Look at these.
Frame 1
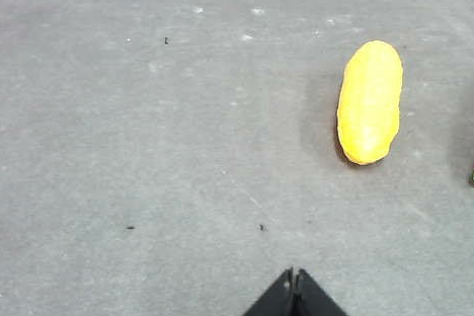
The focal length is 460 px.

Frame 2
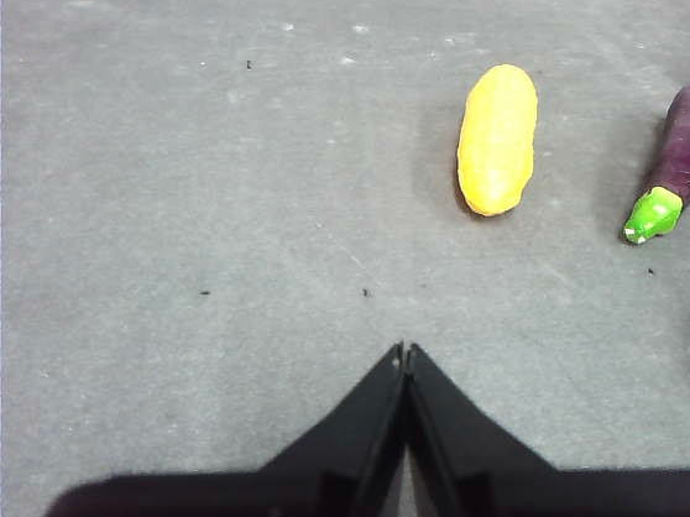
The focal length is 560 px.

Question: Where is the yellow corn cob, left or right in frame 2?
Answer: Right

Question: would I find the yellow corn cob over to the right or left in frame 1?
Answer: Right

